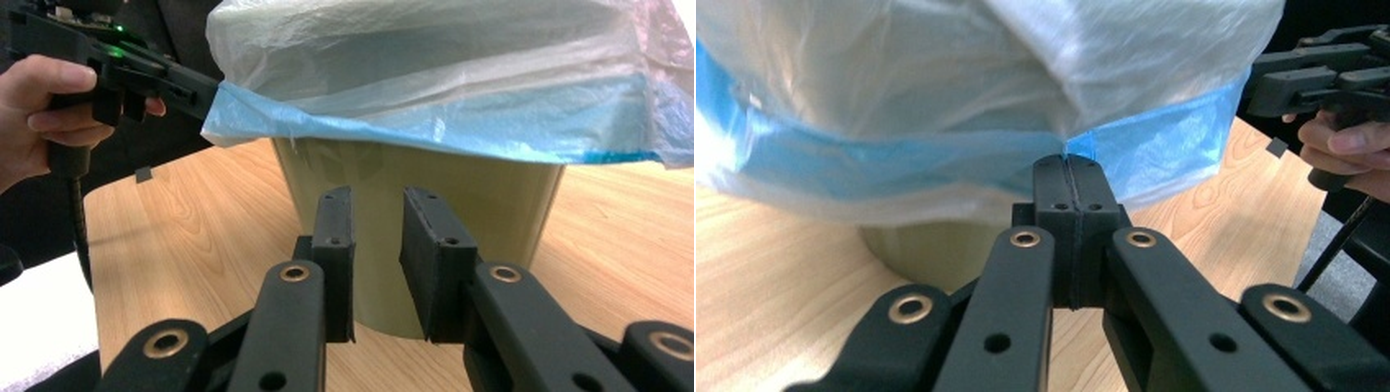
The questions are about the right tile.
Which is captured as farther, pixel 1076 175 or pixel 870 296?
pixel 870 296

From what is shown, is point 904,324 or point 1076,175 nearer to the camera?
point 904,324

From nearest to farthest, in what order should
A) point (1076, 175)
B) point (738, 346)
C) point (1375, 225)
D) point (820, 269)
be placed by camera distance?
point (1076, 175) < point (738, 346) < point (820, 269) < point (1375, 225)

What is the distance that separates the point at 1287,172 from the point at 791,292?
507 millimetres

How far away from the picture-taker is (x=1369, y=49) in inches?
8.50

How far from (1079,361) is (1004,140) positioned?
0.532ft

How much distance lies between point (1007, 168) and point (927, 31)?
51 millimetres

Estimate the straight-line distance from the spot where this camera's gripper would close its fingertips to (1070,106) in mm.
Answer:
29

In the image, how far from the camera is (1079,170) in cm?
11.1

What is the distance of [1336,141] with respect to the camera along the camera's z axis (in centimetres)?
23.1

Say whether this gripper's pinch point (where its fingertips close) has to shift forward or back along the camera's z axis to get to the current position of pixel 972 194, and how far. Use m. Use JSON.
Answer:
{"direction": "forward", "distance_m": 0.026}

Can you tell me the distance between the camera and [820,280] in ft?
0.687

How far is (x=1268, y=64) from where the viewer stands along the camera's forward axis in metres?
0.218

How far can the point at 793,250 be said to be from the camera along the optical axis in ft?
0.711

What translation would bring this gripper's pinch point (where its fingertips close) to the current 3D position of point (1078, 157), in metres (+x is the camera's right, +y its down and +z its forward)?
(0.007, -0.009, 0.016)

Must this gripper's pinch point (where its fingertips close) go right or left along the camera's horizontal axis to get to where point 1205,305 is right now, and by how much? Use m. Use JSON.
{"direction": "right", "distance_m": 0.022}

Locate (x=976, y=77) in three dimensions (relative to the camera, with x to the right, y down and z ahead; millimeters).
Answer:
(-20, -37, 109)

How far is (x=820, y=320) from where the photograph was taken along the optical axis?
0.642 ft

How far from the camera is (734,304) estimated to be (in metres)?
0.190

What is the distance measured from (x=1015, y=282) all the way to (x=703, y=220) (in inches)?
9.92

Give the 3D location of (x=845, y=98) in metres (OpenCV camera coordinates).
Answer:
(-0.062, -0.031, 0.111)

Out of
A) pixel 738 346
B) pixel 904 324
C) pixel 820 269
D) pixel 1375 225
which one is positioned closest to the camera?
pixel 904 324

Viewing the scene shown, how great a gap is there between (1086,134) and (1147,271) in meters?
0.063

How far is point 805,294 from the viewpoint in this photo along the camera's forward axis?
20.2 cm

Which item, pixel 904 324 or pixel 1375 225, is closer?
pixel 904 324

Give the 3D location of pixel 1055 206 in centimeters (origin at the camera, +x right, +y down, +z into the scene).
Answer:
(0.3, 0.3, 9.1)

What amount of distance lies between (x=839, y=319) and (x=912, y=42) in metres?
0.170
